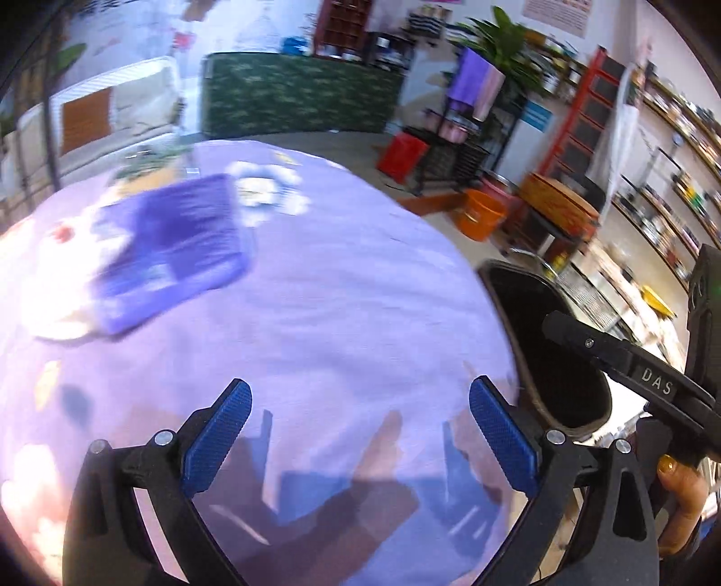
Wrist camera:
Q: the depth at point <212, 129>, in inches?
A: It's 62.1 in away.
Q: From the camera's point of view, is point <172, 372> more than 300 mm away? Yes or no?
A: No.
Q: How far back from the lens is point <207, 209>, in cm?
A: About 20.2 cm from the camera.
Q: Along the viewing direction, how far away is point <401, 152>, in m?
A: Approximately 1.561 m.
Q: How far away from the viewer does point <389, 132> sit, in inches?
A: About 100.9 in from the camera.
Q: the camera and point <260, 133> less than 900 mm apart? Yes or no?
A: No.
